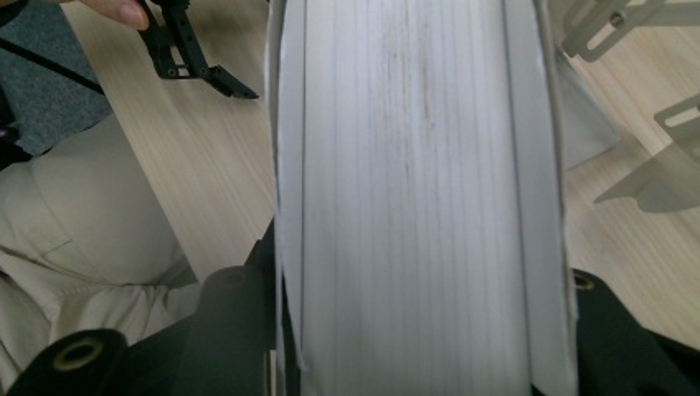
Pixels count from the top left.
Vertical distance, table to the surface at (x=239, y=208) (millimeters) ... 0
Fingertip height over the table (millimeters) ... 173
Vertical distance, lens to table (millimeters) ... 285
